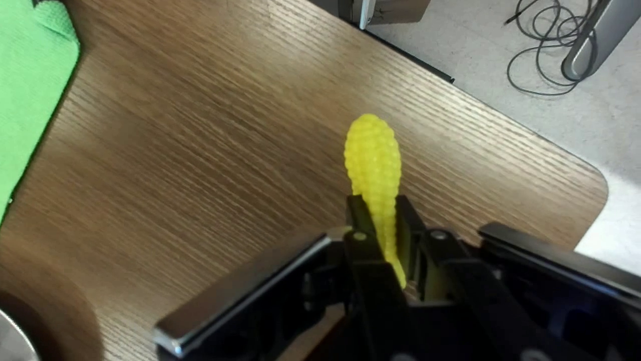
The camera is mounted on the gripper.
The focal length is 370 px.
Prompt: Along the viewing direction, how far away is the surface at x=281, y=67?
Response: 8.6 inches.

Prompt: What's the depth to the surface at x=254, y=327?
Response: 3.5 inches.

Prompt: which one is more distant the surface at x=624, y=149 or the surface at x=16, y=201
Response: The surface at x=624, y=149.

Prompt: camera to the surface at x=271, y=34 longer than camera to the surface at x=623, y=300?
Response: Yes.

Prompt: Estimate the true distance between the surface at x=623, y=300 and the surface at x=16, y=201.
Response: 12.3 inches.

Prompt: Has the surface at x=168, y=42 got more than 4 inches of space between it and the camera?
Response: Yes.

